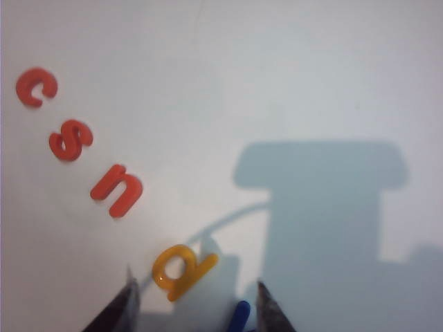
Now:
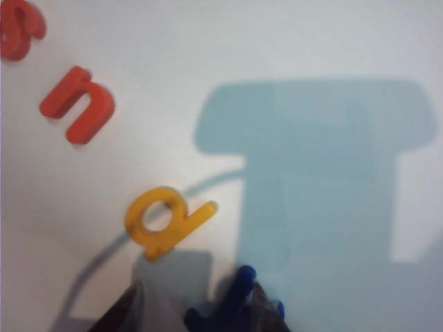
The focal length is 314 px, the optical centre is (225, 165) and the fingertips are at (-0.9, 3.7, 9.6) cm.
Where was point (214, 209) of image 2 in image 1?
[216, 260]
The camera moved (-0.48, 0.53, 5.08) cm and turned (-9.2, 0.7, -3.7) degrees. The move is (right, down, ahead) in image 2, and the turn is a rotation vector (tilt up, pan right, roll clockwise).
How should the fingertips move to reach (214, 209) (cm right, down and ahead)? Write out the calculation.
In image 1: (216, 260)
Lens distortion: small
Without the rotation = (216, 260) rotated by (9.2, -0.7, 3.7) degrees = (208, 206)
Disparity in x = 208 - 214 = -6 px, too small to triangulate
Depth ≈ 11.5 cm
Right of the camera = (x - centre x) * depth / focal length = (214 - 225) * 11.5 / 314 = -0.4 cm
Down from the camera = (y - centre y) * depth / focal length = (209 - 165) * 11.5 / 314 = 1.6 cm
Offset = (right, down, depth) - fingertips = (-0.4, 1.6, 11.5) - (-0.9, 3.7, 9.6) = (0.5, -2.1, 1.9) cm
If I closed now, would that point be between the fingertips? no
